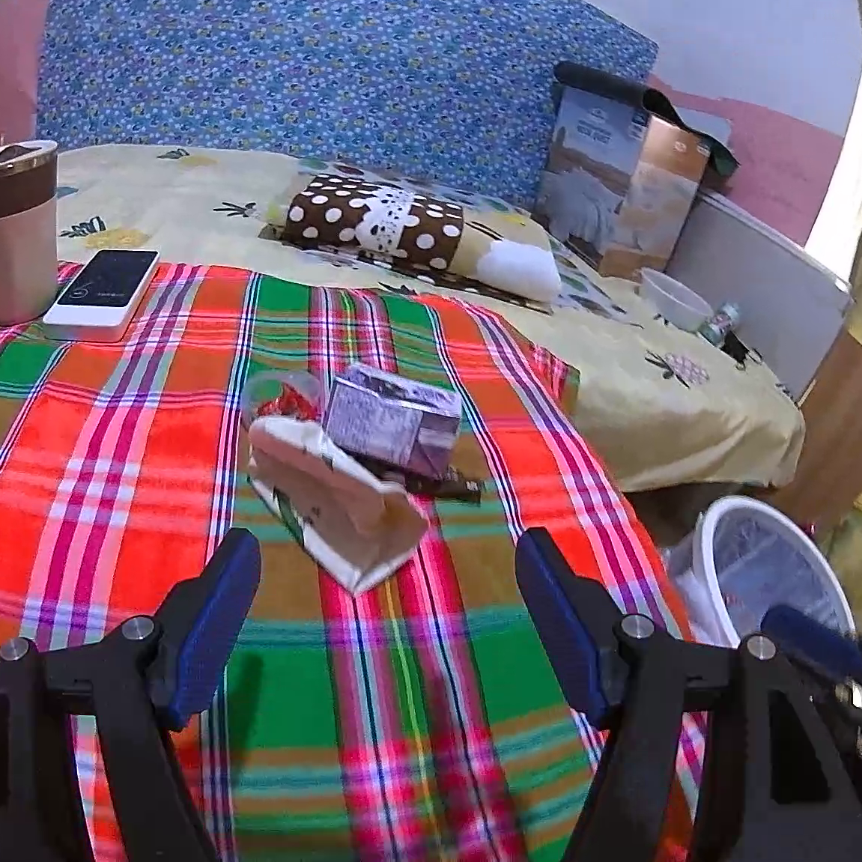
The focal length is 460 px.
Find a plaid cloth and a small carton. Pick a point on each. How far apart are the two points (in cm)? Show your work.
Plaid cloth: at (415, 732), depth: about 15.4 cm
Small carton: at (386, 417), depth: about 23.6 cm
Offset in the image plane: about 12.7 cm
Depth offset = 23.6 - 15.4 = 8.2 cm
Distance = sqrt(offset in the image plane^2 + depth offset^2) = sqrt(12.7^2 + 8.2^2) = 15.1 cm
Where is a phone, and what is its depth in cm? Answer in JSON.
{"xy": [94, 308], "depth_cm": 29.2}
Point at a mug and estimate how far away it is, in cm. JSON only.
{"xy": [7, 278], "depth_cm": 24.7}
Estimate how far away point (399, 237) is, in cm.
69.9
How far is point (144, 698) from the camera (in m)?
0.056
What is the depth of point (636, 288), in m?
1.140
